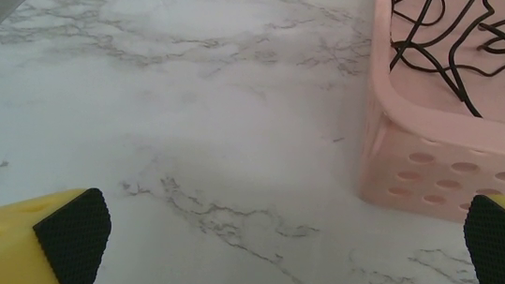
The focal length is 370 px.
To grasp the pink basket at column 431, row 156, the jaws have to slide right.
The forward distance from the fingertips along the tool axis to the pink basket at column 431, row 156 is 2.7cm.
